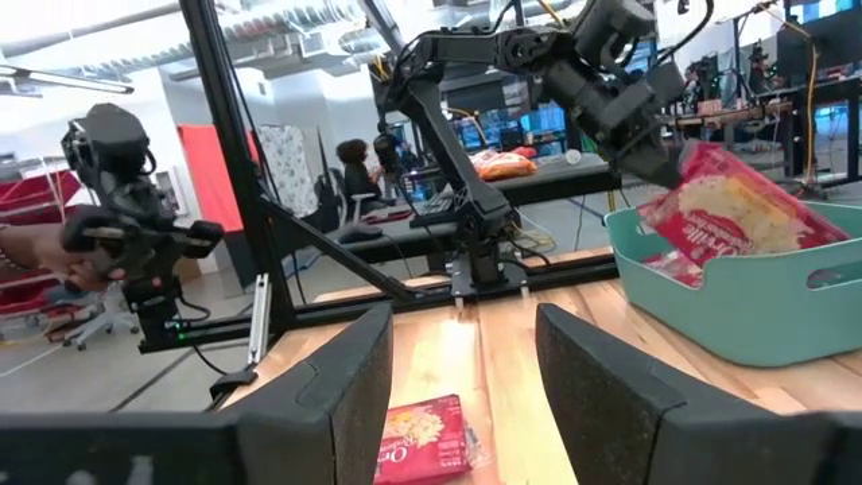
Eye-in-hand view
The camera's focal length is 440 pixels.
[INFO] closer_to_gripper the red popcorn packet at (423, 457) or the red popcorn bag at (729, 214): red popcorn packet
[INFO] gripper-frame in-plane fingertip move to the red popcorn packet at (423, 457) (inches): left by 0.6, down by 9.9
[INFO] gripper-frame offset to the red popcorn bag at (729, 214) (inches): right by 11.5, down by 2.7, forward by 12.7
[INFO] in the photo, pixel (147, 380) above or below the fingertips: below
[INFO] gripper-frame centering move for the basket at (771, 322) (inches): right by 11.7, down by 5.7
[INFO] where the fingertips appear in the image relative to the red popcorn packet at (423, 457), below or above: above
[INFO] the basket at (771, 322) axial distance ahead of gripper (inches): 9.5
